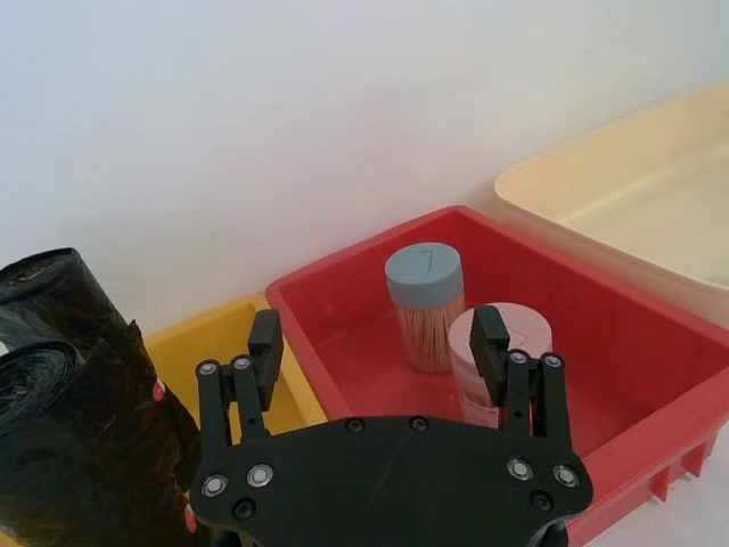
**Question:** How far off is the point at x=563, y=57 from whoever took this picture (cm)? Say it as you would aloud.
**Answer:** Forty-one centimetres

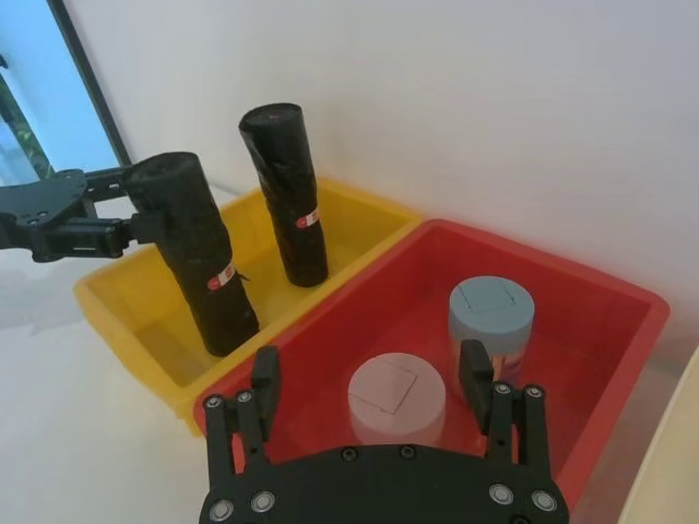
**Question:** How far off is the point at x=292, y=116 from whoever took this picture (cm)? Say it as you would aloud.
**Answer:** Thirty-two centimetres

